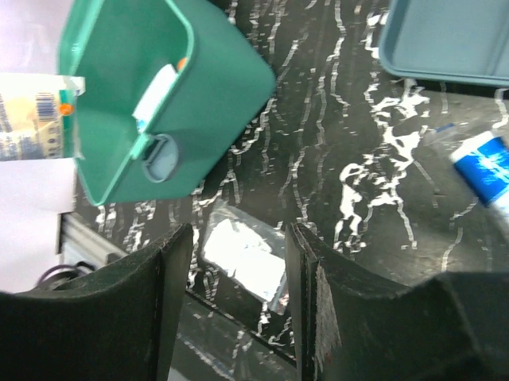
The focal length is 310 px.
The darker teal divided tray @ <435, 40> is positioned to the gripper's right.
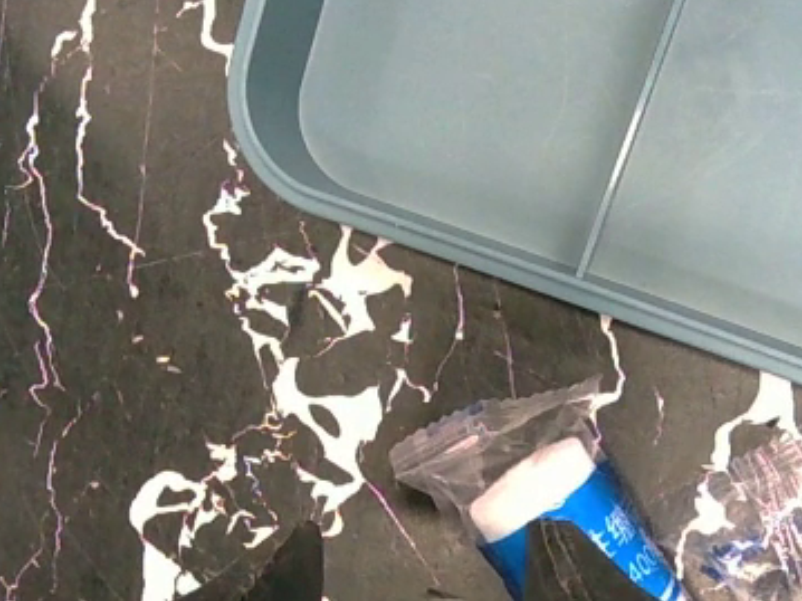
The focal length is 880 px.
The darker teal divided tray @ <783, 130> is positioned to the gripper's right.
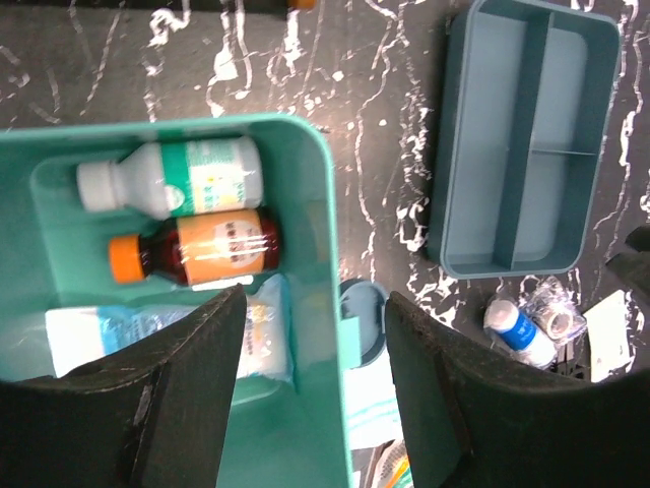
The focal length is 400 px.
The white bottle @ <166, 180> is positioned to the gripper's left.
